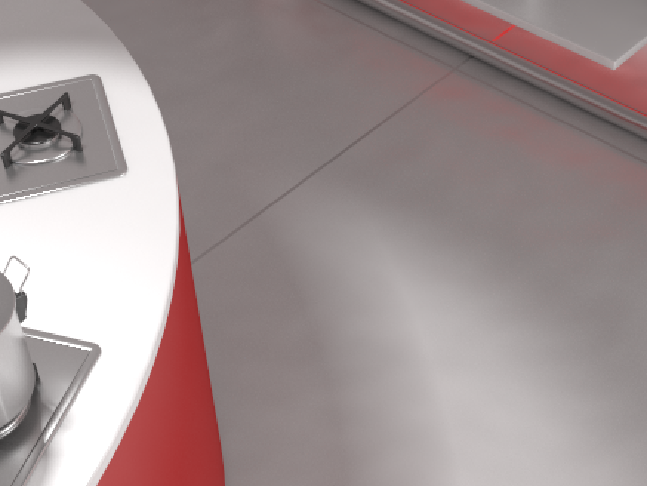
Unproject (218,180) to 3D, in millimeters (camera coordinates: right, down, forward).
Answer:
(-283, -169, 3532)

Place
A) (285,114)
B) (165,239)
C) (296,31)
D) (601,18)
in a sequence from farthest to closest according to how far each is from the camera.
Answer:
(296,31), (285,114), (601,18), (165,239)

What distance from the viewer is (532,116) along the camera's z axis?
3662mm

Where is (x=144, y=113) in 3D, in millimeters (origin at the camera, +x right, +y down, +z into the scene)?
(-319, -231, 2334)

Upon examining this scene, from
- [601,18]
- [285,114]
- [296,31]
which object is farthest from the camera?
[296,31]

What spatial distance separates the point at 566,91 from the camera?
144 inches

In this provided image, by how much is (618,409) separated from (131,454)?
1.39 m

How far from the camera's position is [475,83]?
3.78 m

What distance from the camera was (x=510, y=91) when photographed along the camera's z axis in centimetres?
375

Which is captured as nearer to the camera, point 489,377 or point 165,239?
point 165,239

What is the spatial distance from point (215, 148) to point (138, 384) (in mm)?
1799

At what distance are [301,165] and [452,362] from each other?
2.62 ft

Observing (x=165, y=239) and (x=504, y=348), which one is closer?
(x=165, y=239)

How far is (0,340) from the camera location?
171 cm

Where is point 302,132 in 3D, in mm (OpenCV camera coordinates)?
(-58, -308, 3659)

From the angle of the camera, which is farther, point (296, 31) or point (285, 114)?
point (296, 31)

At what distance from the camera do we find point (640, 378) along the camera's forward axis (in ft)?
9.76

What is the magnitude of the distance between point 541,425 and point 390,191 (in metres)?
0.84

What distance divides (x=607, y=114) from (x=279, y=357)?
3.92 ft

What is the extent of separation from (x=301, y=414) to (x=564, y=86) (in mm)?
1306

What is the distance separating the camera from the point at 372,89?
3783mm

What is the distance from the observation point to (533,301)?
3.16 meters

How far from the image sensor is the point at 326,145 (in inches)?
142
